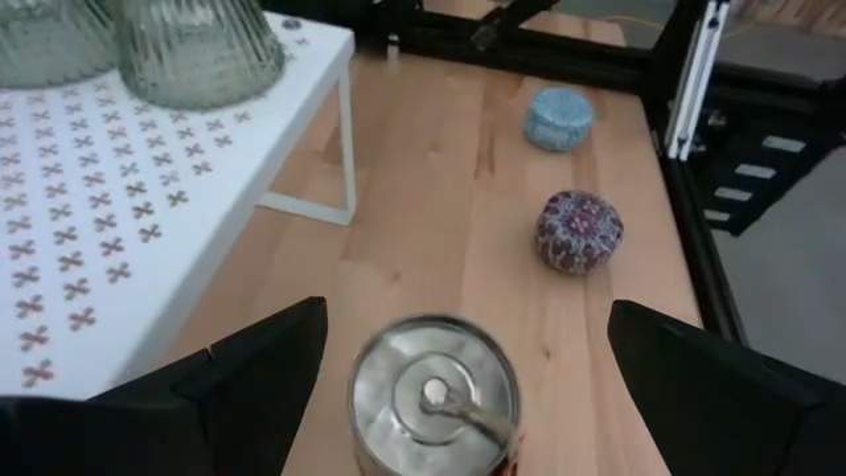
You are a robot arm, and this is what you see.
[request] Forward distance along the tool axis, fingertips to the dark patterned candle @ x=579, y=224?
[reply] 21.0cm
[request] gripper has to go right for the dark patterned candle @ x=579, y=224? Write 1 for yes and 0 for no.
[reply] 1
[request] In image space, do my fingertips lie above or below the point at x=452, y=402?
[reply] above
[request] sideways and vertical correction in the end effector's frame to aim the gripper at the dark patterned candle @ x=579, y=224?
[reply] 10.4cm right / 4.1cm down
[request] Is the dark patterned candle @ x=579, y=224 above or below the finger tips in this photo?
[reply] above
